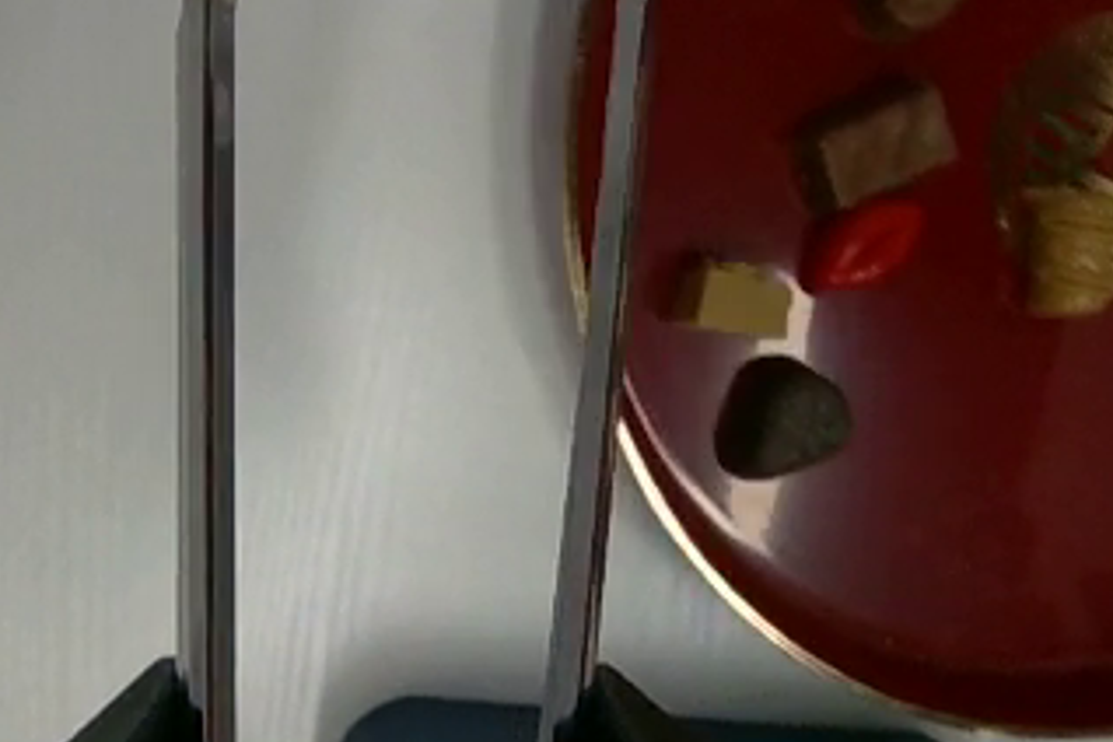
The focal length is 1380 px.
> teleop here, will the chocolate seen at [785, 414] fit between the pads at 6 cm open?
Yes
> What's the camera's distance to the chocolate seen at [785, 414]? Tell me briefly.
Relative to the camera, the chocolate seen at [785, 414] sits at a depth of 34 cm.
